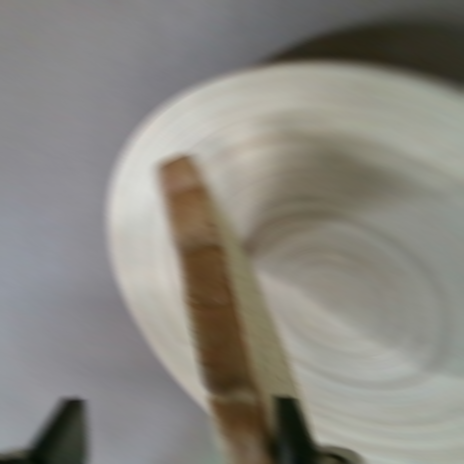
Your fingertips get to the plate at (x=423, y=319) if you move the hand 4.8 in right, 0.5 in up and 3.0 in forward.
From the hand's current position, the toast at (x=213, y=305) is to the right.
